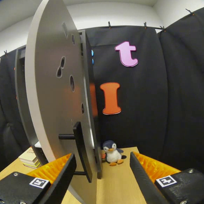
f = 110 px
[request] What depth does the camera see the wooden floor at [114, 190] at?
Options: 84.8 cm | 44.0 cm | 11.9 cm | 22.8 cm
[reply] 44.0 cm
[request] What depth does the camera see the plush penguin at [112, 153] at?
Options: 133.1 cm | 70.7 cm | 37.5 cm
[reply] 70.7 cm
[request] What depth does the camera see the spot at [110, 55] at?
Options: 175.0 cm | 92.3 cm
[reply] 92.3 cm
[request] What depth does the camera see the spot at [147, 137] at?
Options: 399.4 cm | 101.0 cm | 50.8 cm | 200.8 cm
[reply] 101.0 cm
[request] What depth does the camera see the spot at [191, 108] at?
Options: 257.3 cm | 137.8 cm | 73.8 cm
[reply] 73.8 cm
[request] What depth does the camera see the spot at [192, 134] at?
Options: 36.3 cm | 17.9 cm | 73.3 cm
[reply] 73.3 cm
